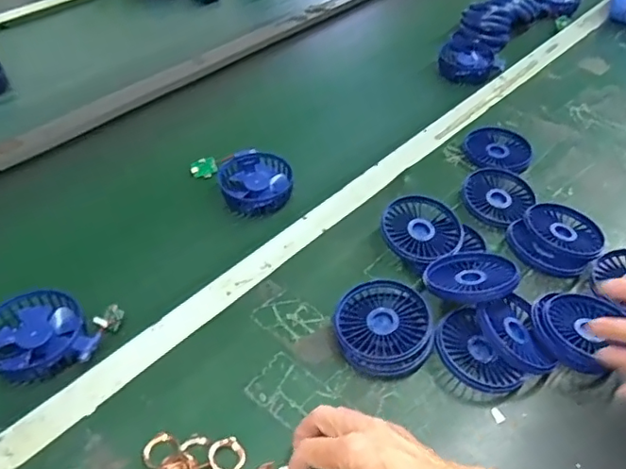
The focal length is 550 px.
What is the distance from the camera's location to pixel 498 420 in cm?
45.3

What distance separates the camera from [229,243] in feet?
3.65

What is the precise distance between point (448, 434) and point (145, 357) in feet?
0.91

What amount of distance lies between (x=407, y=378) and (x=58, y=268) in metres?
0.73

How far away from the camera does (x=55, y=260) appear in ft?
3.19

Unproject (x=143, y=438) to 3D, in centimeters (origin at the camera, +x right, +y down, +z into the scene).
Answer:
(-13.9, 16.7, 45.1)

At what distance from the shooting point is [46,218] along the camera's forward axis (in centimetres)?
94.7

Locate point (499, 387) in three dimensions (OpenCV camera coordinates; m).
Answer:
(0.164, 0.134, 0.464)

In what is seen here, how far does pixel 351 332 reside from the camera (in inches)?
19.63

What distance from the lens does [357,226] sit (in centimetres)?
61.6

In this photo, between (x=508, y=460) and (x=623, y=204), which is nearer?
(x=508, y=460)

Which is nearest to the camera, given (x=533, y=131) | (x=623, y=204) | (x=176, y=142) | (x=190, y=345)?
(x=190, y=345)

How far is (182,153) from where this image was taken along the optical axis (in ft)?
3.46

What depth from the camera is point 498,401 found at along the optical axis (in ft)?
1.55

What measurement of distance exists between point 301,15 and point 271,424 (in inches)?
31.01

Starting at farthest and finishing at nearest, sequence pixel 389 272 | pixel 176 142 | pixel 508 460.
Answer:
pixel 176 142
pixel 389 272
pixel 508 460

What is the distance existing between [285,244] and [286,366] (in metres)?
0.16

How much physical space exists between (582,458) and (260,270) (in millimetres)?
347

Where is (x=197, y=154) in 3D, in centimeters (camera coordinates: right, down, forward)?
(-22.1, -15.4, 108.2)

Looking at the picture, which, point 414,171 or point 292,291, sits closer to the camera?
point 292,291

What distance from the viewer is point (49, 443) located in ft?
1.47

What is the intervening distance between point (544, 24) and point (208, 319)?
2.758 feet
